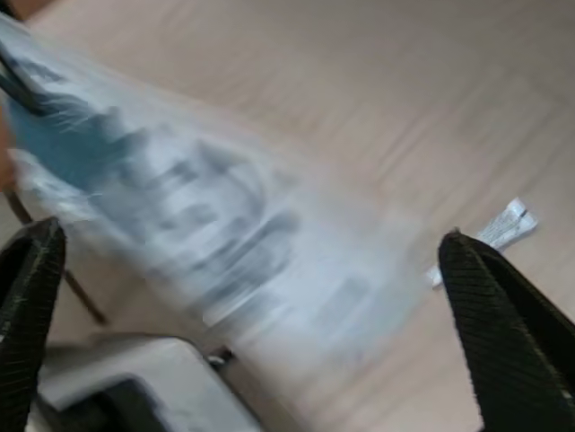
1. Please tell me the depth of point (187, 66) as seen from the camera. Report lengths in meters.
0.464 meters.
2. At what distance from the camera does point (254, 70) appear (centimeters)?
45.3 centimeters.
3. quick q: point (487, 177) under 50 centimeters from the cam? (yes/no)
Yes.
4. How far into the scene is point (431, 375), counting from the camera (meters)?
0.315 meters.
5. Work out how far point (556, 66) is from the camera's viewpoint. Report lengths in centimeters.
41.8 centimeters.
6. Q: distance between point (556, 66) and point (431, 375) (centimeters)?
23.2 centimeters.
